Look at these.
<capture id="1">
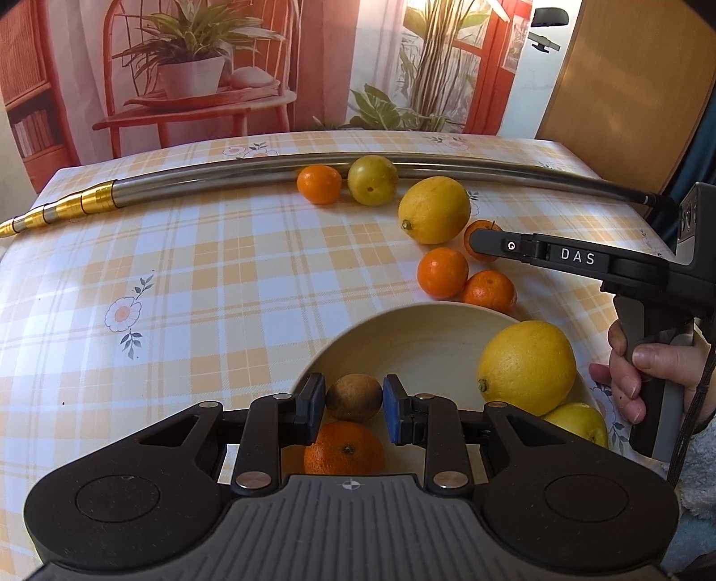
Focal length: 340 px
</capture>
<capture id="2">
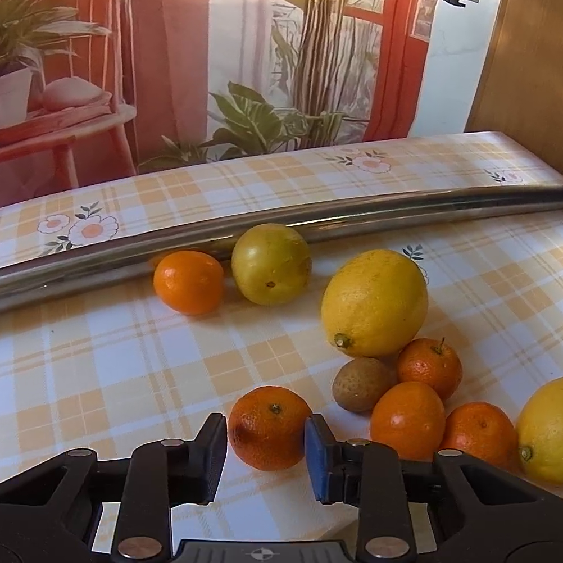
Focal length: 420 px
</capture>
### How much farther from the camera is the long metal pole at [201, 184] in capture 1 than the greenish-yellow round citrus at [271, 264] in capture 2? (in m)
0.057 m

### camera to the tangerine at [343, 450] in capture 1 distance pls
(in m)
~0.137 m

